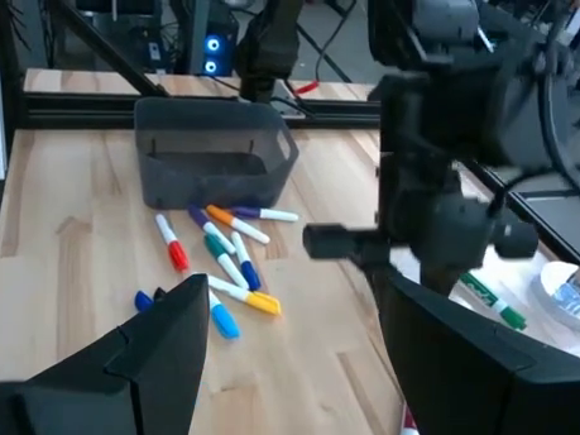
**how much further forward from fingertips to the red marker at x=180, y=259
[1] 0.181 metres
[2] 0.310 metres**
[2]

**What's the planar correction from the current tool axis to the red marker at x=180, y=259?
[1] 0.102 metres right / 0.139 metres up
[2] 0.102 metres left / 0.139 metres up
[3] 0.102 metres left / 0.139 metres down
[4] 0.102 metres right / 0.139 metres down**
[3]

